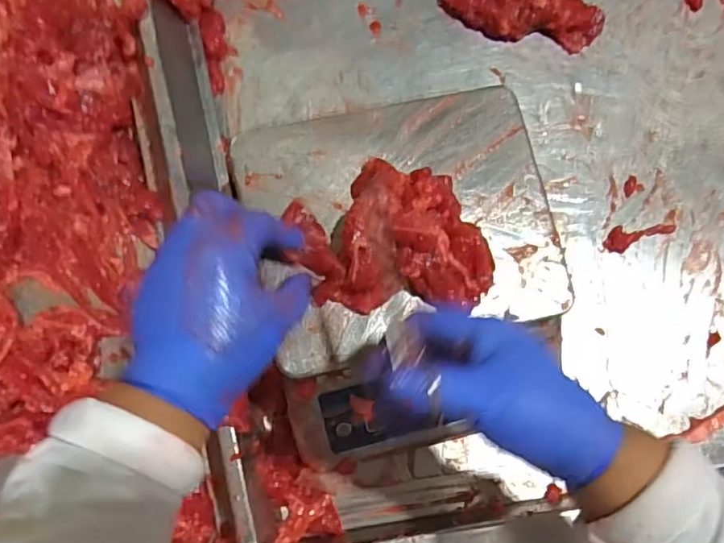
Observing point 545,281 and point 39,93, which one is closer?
point 545,281

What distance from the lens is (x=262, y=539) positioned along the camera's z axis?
44.2cm

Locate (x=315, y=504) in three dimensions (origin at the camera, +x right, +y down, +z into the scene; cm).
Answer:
(-3.9, 20.2, 47.9)

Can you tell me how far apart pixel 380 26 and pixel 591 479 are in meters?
0.496

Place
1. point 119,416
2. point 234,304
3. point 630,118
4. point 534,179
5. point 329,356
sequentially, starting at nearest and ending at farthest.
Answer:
point 119,416, point 234,304, point 329,356, point 534,179, point 630,118

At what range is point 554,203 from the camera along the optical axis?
583 millimetres

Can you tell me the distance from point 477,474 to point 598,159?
34.1cm

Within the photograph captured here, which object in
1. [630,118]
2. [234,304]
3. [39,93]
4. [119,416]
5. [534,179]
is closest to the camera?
[119,416]

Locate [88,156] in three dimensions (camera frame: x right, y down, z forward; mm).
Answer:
(-244, -99, 553)

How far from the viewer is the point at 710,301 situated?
21.76 inches

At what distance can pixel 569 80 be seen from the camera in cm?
61.9

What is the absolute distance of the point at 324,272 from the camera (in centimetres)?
41.2

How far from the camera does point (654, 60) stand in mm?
625

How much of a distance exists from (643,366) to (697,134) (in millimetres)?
253

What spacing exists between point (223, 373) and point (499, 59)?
17.99 inches

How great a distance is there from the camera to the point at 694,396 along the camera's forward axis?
1.734ft

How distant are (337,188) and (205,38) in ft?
0.844

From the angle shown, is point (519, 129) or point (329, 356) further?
point (519, 129)

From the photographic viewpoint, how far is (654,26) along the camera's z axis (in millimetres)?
636

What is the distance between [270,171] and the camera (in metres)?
0.441

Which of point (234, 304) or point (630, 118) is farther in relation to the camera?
point (630, 118)

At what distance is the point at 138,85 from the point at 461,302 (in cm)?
36.2

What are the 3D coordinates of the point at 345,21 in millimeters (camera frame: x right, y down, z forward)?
(-13, -248, 624)
